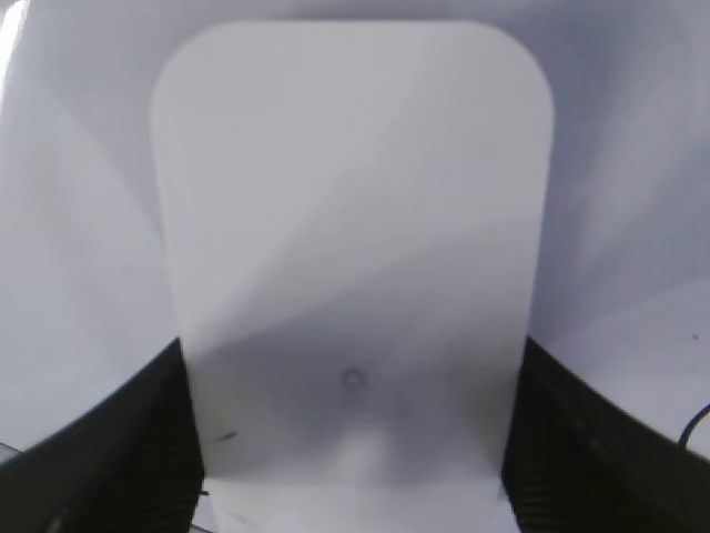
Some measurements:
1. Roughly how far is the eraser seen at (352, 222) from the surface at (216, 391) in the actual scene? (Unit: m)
I'd say 0.04 meters.
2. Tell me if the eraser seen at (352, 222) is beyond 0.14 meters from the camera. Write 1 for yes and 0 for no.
0
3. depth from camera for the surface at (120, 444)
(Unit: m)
It's about 0.08 meters away.
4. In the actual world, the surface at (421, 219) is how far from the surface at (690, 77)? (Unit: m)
They're about 0.05 meters apart.
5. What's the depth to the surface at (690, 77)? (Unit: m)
0.09 meters or so.
